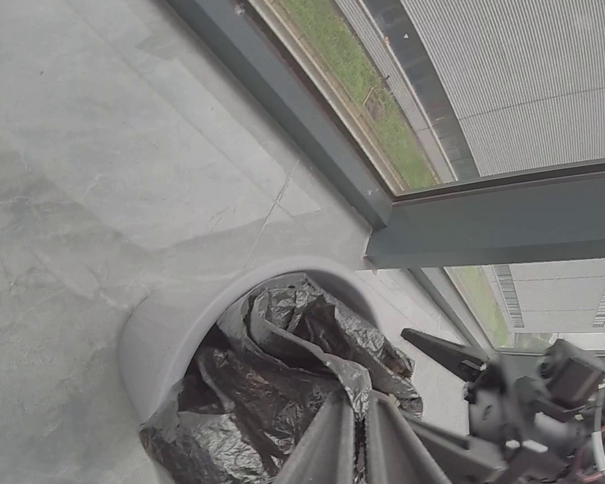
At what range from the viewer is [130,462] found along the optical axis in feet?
0.950

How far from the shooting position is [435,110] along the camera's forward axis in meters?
0.454

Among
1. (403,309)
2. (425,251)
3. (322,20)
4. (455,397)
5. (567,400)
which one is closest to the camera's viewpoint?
(567,400)

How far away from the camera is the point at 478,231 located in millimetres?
470

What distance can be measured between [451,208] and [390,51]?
1.055 feet

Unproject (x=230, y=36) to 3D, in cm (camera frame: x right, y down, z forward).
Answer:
(-11.7, -30.2, 37.8)

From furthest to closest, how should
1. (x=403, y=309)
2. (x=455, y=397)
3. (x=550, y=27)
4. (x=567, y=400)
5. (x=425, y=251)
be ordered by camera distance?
(x=455, y=397), (x=403, y=309), (x=425, y=251), (x=550, y=27), (x=567, y=400)

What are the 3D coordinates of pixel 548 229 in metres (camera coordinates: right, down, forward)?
(0.408, -0.020, 0.377)

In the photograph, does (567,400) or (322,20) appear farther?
(322,20)

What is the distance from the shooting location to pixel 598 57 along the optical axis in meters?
0.241

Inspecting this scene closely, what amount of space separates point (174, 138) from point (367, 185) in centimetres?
38.2

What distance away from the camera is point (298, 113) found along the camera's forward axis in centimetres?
47.5

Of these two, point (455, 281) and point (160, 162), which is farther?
point (455, 281)

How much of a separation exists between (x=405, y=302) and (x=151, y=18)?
2.820 feet

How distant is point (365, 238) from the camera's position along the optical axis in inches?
26.33

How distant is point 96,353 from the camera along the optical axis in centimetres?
29.4

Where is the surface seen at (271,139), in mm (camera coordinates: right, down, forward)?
(-57, -177, 496)

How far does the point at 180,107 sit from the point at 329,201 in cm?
33.1

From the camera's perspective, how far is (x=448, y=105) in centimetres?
43.5

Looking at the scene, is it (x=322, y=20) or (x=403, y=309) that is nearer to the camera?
(x=322, y=20)

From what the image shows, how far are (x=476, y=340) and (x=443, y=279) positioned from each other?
1.924 feet

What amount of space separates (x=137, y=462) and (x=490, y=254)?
632mm

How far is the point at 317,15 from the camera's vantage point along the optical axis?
398 mm
